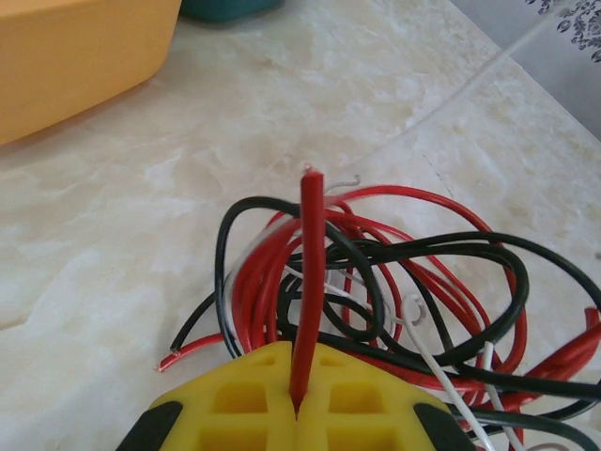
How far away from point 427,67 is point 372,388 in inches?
13.90

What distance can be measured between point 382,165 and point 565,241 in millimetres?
168

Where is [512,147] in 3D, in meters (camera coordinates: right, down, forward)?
(0.198, -0.073, 0.333)

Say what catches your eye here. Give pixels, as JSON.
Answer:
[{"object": "red cable", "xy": [307, 272]}]

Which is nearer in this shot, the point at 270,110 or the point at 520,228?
the point at 270,110

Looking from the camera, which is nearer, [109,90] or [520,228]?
[109,90]

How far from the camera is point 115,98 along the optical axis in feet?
0.598

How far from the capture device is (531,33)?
516 millimetres

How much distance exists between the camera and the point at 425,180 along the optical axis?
252 millimetres

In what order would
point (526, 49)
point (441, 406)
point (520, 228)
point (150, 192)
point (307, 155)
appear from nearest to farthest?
point (441, 406) < point (150, 192) < point (307, 155) < point (520, 228) < point (526, 49)

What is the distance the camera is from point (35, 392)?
4.41 inches

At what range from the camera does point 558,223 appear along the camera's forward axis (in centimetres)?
29.5

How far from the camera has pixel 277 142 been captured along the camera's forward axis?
0.213 metres

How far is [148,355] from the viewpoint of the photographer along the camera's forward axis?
13.0 cm

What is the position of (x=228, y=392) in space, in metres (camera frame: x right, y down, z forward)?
(-0.013, 0.032, 0.072)

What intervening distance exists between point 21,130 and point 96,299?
0.237 ft

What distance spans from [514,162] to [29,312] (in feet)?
1.161

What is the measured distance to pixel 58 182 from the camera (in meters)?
0.149
